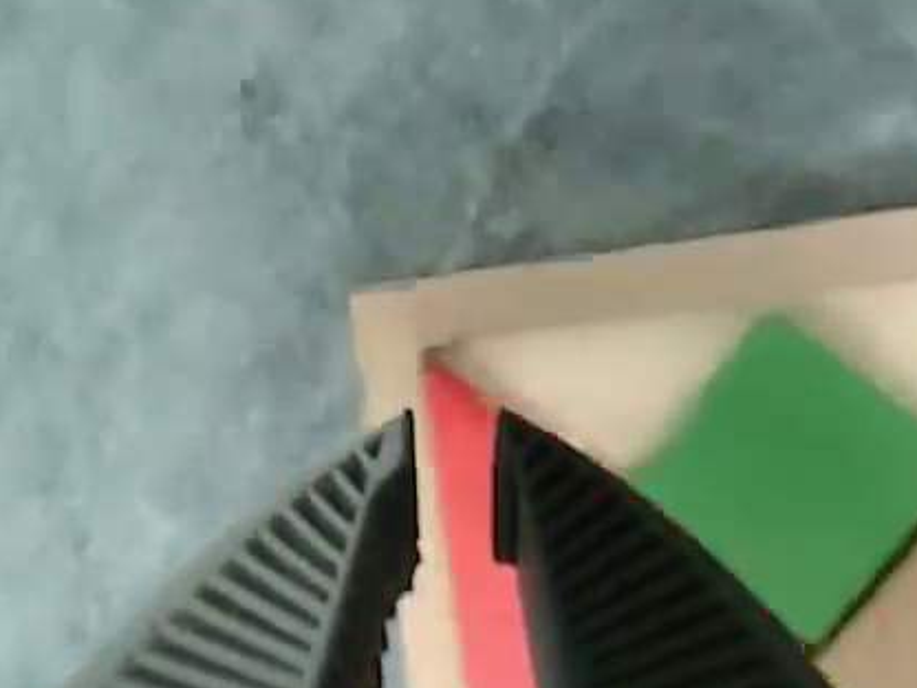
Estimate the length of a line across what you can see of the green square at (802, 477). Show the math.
Physical span ≈ 3.8 cm
Opposite edges: (702, 391), (898, 559)
Span in the image = √((898 - 702)² + (559 - 391)²) = 258 px
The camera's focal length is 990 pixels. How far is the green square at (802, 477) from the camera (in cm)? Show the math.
Depth = focal length × physical span / span in the image = 990 × 3.8 / 258 = 14.6 cm
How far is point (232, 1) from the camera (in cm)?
16.3
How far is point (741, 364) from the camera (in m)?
0.150
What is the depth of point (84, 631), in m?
0.176
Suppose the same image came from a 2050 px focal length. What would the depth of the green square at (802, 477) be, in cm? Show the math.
Depth = focal length × physical span / span in the image = 2050 × 3.8 / 258 = 30.2 cm
